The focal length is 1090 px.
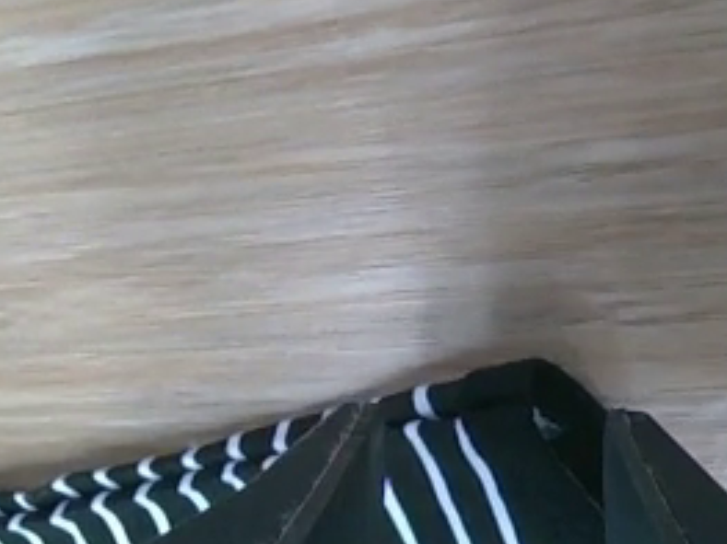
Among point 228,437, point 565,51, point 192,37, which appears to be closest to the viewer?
point 565,51

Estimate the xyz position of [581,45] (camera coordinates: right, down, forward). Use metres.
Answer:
(0.031, -0.032, 0.149)

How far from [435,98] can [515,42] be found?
15mm

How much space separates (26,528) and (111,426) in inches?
1.07

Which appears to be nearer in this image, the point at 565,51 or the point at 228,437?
the point at 565,51

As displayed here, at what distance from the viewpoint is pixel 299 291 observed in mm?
180

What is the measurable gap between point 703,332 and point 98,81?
0.10 metres

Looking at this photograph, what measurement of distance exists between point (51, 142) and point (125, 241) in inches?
0.81

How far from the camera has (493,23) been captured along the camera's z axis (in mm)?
154

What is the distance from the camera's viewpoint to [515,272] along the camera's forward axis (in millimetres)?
163

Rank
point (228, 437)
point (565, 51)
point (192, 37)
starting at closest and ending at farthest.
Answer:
point (565, 51) < point (192, 37) < point (228, 437)

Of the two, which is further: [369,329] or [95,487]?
[95,487]

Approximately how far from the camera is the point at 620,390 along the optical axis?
162mm

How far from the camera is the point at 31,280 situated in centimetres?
20.2

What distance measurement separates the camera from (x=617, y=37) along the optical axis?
14.7 centimetres

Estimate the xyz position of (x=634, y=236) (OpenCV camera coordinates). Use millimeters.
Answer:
(39, -5, 154)

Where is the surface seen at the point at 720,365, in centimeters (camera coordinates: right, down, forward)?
(5.3, 1.4, 15.4)

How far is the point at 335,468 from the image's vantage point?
4.38 inches

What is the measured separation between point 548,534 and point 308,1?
3.54 inches

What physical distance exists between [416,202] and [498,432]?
0.123 ft

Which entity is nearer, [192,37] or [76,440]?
[192,37]

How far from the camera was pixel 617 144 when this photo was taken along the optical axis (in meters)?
0.15

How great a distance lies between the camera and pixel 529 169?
0.518 feet
